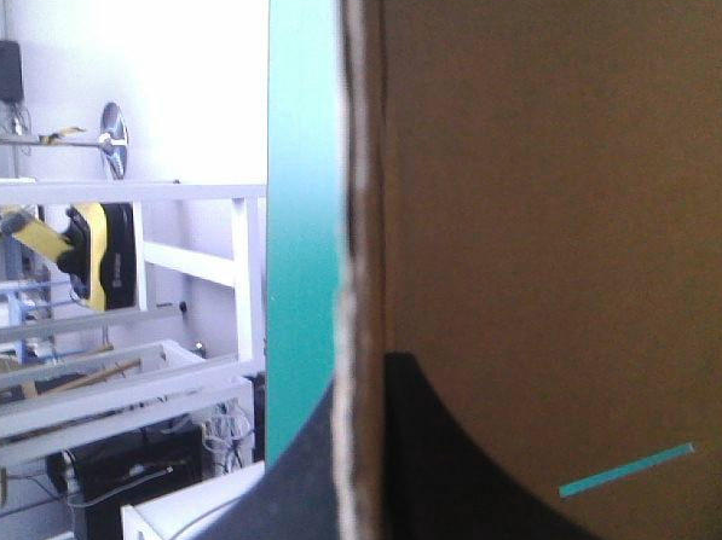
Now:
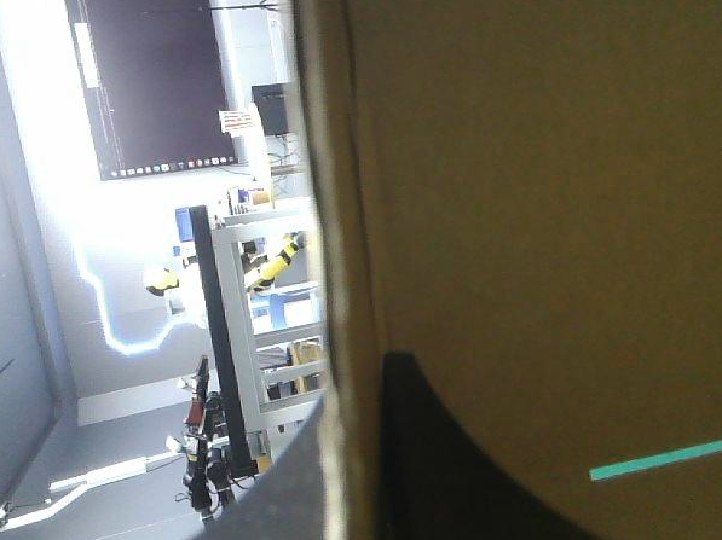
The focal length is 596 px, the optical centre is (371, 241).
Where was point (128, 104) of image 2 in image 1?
out of view
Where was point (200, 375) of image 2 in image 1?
out of view
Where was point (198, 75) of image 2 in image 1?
out of view
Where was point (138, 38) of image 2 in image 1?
out of view
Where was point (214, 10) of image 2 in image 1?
out of view
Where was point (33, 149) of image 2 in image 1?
out of view
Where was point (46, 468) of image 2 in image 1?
out of view
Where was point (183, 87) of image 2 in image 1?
out of view
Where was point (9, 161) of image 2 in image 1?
out of view
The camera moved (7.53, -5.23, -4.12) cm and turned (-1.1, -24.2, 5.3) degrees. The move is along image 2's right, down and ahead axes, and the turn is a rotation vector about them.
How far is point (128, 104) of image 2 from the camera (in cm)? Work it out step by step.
Match in image 1: out of view, so can't triangulate
Estimated depth ≈ 486.8 cm
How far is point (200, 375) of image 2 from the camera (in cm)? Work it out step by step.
Match in image 1: out of view, so can't triangulate
Estimated depth ≈ 247.2 cm
